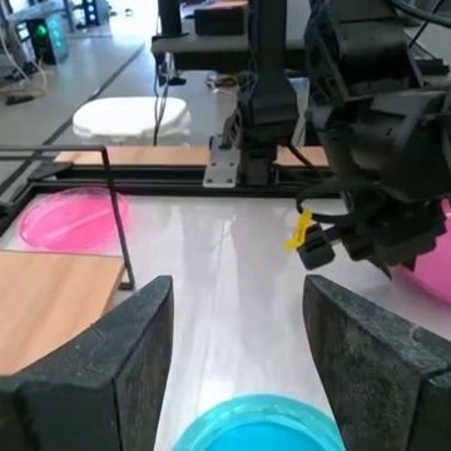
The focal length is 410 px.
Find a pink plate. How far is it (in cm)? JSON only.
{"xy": [67, 224], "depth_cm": 59.9}
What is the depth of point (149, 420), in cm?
8.0
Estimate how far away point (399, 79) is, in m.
0.325
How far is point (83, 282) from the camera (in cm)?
43.6
